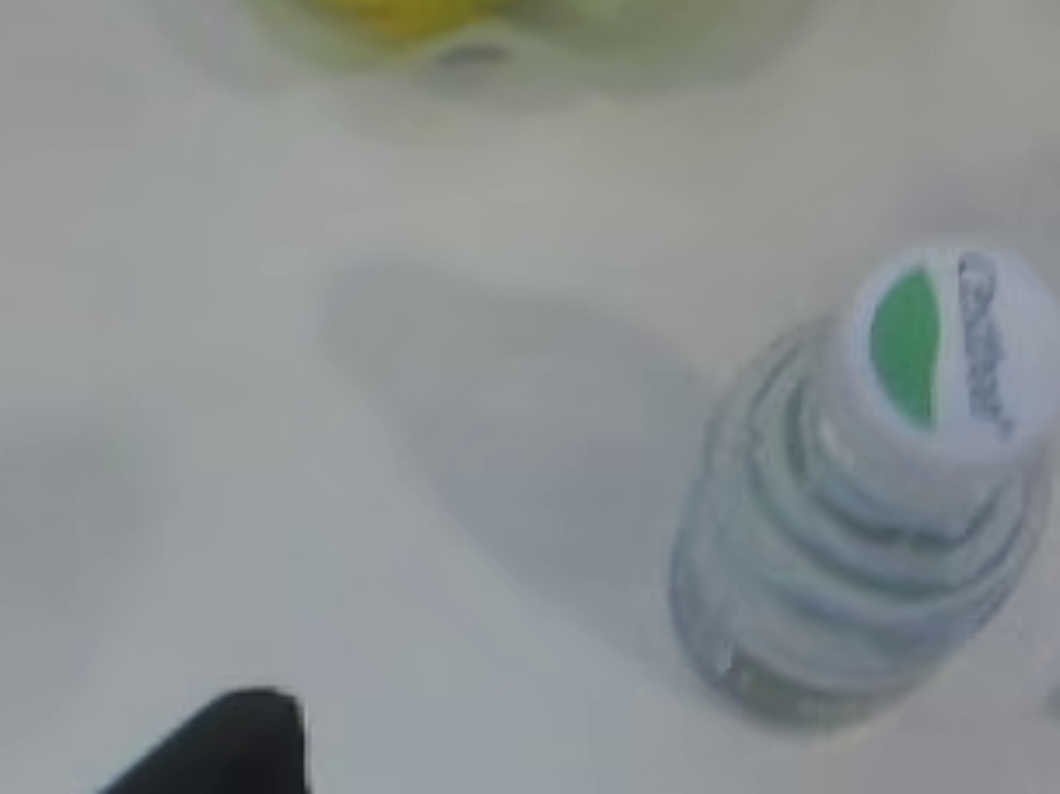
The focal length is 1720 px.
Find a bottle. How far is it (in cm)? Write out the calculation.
Position in the image: (862, 529)
Endpoints: (712, 435), (1042, 531)
Span in the image = √((1042 - 712)² + (531 - 435)²) = 344 px
Real span ≈ 5.3 cm
Distance from the camera = focal length · real span / span in the image = 1720 · 5.3 / 344 = 26.5 cm
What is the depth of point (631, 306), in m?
0.402
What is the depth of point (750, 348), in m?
0.401
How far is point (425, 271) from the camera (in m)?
0.399
